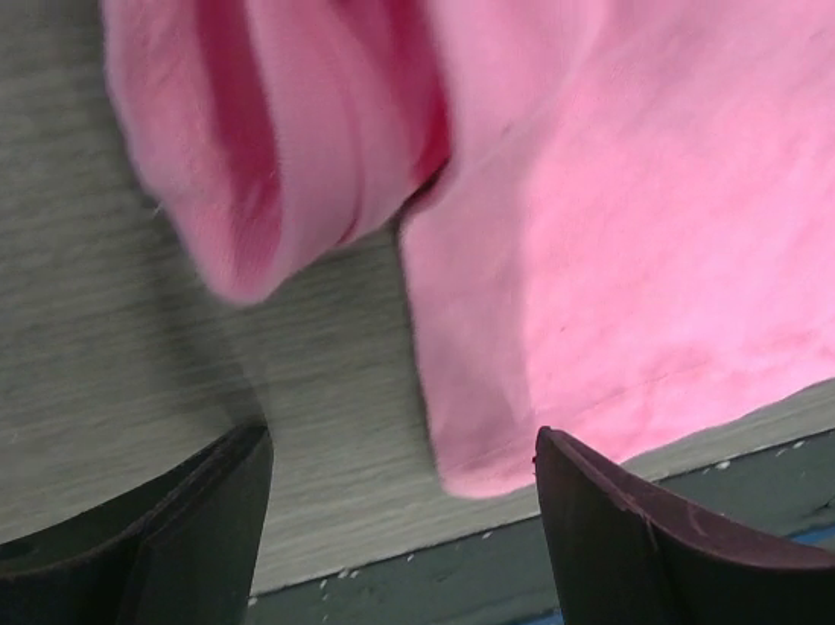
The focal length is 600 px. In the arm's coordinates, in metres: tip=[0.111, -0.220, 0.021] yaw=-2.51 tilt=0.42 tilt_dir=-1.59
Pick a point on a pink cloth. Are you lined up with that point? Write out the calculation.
Pink cloth: pixel (651, 247)
Where the gripper would land: (390, 415)
Error right in the picture ≈ 0.067 m
Error up in the picture ≈ 0.041 m
Picture right, in the arm's axes = (cos(yaw), sin(yaw)) = (cos(-2.51), sin(-2.51)) = (-0.807, -0.590)
Picture up, in the arm's axes = (-sin(yaw), cos(yaw)) = (0.590, -0.807)
Move = error right · picture right + error up · picture up = 0.067 · (-0.807, -0.590) + 0.041 · (0.590, -0.807) = (-0.030, -0.073) m
New position = tip + move = (0.111, -0.220) + (-0.030, -0.073) = (0.081, -0.293) m
Distance to move = √((-0.030)² + (-0.073)²) = 0.079 m
Lined up (within 0.02 m)? 0.079 ≥ 0.02, so no
